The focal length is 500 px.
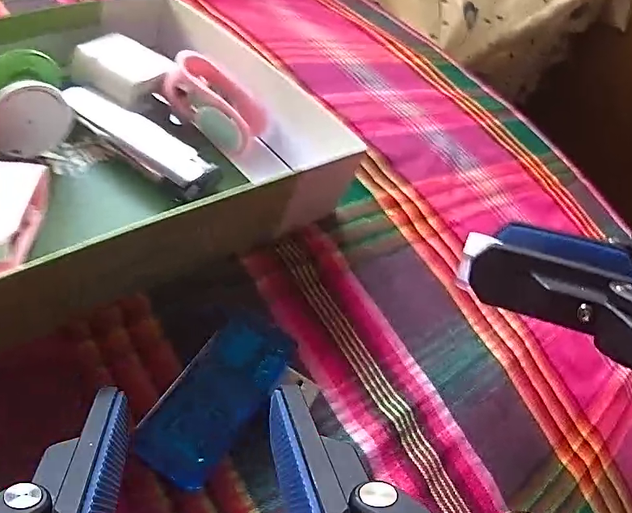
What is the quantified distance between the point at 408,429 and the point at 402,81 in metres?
0.247

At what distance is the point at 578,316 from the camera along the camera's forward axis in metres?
0.127

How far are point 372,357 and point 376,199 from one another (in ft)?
0.266

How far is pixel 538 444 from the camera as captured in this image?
6.66 inches

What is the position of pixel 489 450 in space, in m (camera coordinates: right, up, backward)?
(0.064, -0.066, -0.160)

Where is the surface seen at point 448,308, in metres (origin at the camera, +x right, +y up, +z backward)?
(0.054, -0.020, -0.197)

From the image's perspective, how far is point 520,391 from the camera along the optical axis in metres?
0.183

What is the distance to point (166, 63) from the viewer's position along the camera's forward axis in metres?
0.206

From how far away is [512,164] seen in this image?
0.303 m

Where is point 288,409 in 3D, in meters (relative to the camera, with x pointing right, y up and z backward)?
(-0.005, -0.034, -0.107)

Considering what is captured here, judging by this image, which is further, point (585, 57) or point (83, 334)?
point (585, 57)

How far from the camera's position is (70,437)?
0.114 m

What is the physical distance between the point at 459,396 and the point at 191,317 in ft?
0.324

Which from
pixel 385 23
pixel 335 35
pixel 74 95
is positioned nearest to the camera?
pixel 74 95

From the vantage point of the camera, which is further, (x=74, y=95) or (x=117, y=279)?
(x=74, y=95)

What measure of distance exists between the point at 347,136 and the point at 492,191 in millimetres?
121

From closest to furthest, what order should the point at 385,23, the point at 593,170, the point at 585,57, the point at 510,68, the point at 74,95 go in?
the point at 74,95
the point at 385,23
the point at 510,68
the point at 585,57
the point at 593,170

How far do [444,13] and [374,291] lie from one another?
48.0 centimetres

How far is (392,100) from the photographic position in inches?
11.82

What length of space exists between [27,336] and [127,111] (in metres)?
0.111

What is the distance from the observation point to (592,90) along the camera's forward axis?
2.708 feet

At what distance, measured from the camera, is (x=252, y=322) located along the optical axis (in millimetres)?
145
